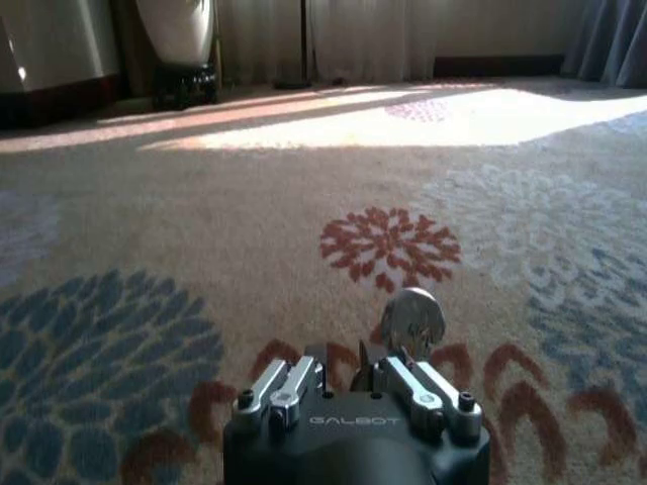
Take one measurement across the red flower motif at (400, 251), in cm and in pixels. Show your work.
Physical span ≈ 19.8 cm
Endpoints: (324, 227), (451, 267)
Apparent span = √((451 - 324)² + (267 - 227)²) = 133 px
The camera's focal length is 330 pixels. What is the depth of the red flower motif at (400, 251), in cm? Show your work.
Distance from the camera = focal length × physical span / apparent span = 330 × 19.8 / 133 = 49.1 cm
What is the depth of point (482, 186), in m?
0.65
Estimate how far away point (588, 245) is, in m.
0.46
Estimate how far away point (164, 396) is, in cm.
29.4
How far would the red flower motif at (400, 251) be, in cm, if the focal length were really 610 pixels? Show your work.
Distance from the camera = focal length × physical span / apparent span = 610 × 19.8 / 133 = 90.8 cm
